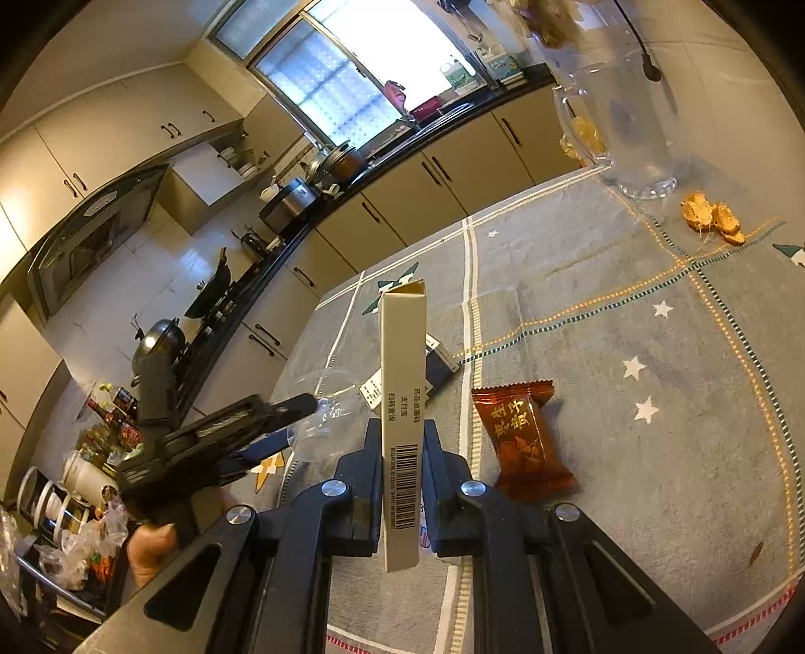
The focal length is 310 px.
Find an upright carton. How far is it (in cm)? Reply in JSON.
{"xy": [402, 402], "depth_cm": 8.7}
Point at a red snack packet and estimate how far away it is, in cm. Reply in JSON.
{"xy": [523, 437], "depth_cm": 14.9}
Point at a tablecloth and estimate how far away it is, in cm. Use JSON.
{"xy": [629, 312], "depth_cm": 17.6}
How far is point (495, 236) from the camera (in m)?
0.357
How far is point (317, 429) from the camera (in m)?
0.327
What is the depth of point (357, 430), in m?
0.287
